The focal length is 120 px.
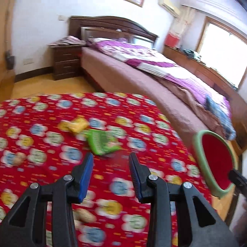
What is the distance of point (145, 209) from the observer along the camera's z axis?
0.165 meters

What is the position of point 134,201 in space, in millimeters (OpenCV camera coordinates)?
(22, 138, 172)

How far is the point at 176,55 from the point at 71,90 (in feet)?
9.348

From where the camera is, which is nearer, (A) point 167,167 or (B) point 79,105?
(A) point 167,167

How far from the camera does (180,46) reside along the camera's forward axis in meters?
2.551

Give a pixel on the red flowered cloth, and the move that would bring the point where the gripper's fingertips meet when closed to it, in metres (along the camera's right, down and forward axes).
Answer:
(42, 167), offset (-0.137, 0.045, 0.037)

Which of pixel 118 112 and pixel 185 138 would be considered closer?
pixel 118 112

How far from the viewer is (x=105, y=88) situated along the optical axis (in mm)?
1157

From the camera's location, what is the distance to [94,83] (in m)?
1.342

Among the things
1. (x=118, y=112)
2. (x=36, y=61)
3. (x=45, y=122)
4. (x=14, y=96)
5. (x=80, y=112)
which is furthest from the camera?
(x=36, y=61)

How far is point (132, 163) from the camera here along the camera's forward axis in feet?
0.332

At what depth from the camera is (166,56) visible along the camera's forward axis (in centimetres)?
278.9

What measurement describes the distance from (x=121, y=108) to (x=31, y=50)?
1822 mm

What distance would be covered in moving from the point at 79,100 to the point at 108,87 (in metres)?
0.830

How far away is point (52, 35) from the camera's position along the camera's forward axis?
1.120 metres

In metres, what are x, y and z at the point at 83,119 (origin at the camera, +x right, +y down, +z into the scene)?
(-0.091, -0.009, 0.255)

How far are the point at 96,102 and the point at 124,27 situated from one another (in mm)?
2232

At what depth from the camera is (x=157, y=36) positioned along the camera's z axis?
2.268 meters
